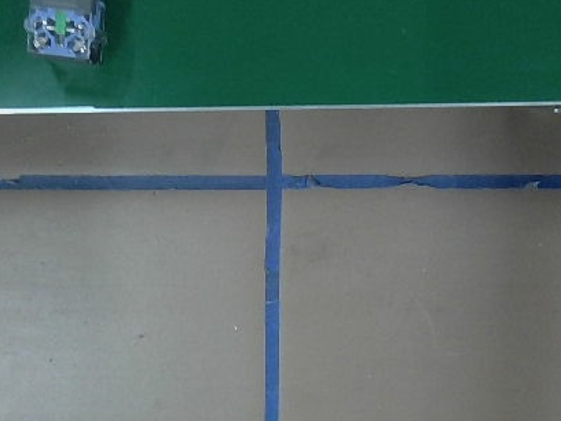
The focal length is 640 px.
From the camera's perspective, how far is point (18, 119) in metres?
0.424

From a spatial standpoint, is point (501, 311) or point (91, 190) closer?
point (91, 190)

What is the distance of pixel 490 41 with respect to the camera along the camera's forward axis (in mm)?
364

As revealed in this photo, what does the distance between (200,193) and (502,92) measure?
0.659 feet

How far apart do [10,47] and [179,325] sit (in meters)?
0.214

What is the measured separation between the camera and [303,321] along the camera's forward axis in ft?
1.488

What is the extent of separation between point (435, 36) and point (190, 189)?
185 millimetres

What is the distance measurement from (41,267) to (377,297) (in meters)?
0.236

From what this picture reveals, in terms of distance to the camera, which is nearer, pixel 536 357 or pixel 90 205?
pixel 90 205

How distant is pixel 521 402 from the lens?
471mm

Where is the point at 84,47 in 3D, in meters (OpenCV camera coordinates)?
(-0.104, -0.087, 0.336)

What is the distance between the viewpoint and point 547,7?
364 mm

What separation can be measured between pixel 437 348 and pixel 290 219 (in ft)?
0.462

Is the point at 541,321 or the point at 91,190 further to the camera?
the point at 541,321

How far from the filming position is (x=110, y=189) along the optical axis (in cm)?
43.3

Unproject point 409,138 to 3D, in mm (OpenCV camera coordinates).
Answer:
(87, -49, 441)

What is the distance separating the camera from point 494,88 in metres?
0.367

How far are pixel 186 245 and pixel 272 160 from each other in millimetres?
84

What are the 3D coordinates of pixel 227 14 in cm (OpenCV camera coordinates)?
(-3.0, -10.9, 35.5)

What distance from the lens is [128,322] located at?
1.466 ft

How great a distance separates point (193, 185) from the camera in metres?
0.437
